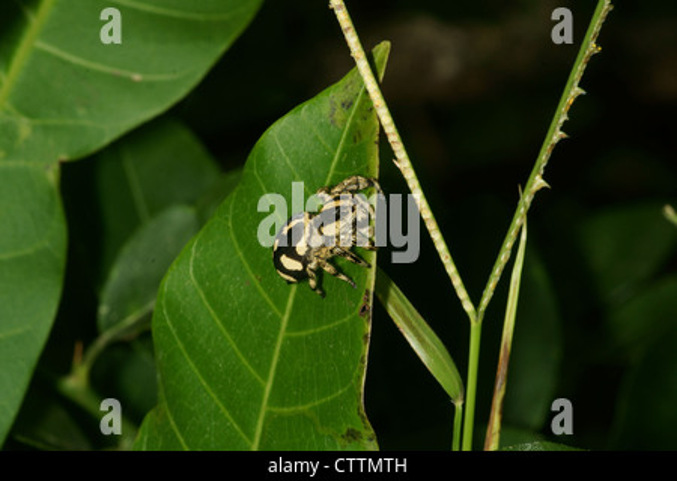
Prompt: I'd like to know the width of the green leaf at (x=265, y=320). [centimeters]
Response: 1.7 cm

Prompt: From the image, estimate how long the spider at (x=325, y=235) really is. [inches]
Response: 0.4 in

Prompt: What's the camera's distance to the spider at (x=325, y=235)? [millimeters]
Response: 102 mm

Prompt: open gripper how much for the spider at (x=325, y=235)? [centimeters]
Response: 0.7 cm

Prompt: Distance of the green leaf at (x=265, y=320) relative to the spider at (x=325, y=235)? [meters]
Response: 0.010 m

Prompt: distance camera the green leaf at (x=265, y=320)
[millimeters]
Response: 97 mm

